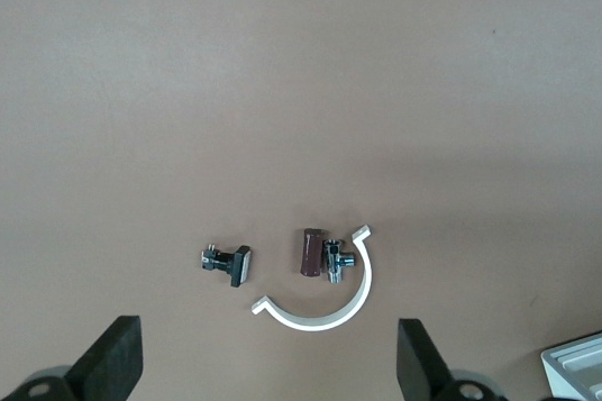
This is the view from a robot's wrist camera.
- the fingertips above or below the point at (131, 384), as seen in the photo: above
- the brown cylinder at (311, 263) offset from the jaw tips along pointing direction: 41.7 cm
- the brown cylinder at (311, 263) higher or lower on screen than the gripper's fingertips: higher
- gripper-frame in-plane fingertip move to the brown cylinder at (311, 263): right 3.0 cm, down 9.0 cm
